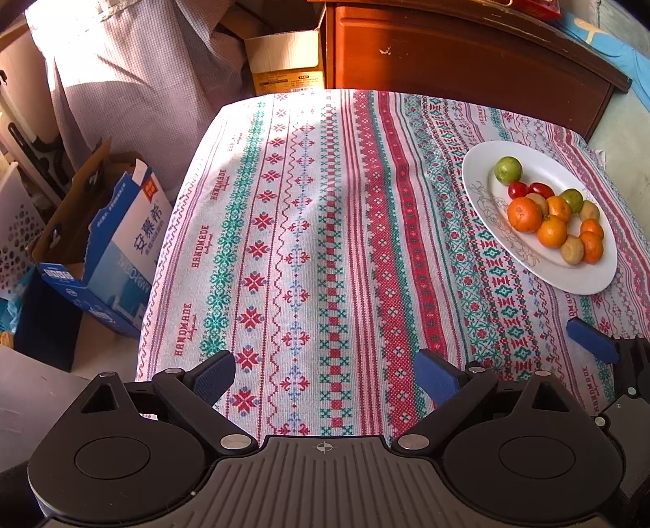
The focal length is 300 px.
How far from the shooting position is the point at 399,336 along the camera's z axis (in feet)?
0.650

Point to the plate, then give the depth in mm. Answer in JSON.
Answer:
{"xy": [585, 280], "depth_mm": 204}

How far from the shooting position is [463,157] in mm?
283

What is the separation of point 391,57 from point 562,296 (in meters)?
0.337

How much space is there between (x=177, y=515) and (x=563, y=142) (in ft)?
1.819

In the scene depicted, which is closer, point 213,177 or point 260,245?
point 260,245

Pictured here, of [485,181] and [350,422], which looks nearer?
[350,422]

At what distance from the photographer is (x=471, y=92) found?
32.8 centimetres

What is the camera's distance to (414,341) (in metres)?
0.195

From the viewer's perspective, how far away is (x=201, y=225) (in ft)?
0.793

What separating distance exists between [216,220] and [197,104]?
30.8 cm

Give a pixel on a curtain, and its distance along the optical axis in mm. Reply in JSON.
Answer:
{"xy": [134, 73], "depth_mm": 321}

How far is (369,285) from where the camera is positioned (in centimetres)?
21.6

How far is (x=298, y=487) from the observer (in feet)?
0.154

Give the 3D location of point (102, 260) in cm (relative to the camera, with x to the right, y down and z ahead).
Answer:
(-32.2, -2.9, 35.0)

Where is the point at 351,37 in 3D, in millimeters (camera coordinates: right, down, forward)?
(31, -300, 285)

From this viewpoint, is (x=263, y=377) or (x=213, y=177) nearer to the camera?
(x=263, y=377)

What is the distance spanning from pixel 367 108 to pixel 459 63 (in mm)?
148

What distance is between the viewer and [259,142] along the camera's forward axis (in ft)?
0.991
